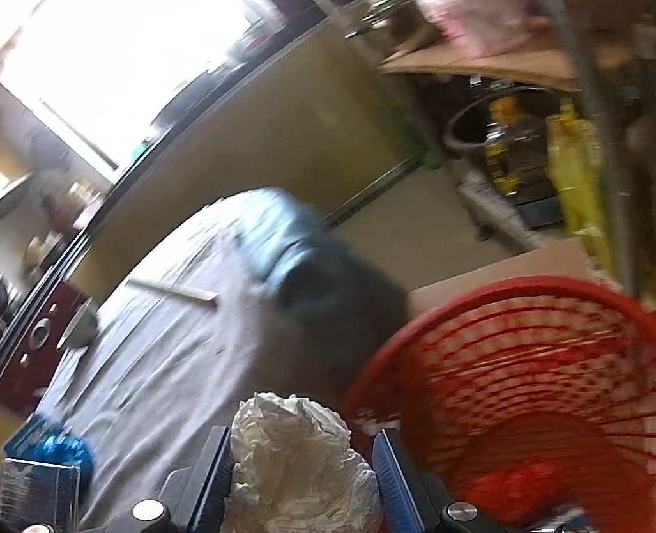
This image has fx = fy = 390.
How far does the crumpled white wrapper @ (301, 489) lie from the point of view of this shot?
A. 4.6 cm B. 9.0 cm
B.

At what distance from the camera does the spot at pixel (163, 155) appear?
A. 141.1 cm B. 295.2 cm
A.

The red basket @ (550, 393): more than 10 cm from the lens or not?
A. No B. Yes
B.

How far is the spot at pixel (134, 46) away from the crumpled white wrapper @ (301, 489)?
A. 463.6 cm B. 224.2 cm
B.

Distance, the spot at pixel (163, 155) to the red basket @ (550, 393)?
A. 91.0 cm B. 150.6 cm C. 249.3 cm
B.

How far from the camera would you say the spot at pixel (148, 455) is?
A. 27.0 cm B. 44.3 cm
A.

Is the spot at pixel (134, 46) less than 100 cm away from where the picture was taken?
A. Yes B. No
B.

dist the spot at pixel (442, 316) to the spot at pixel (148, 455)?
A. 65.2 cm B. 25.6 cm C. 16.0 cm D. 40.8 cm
B.

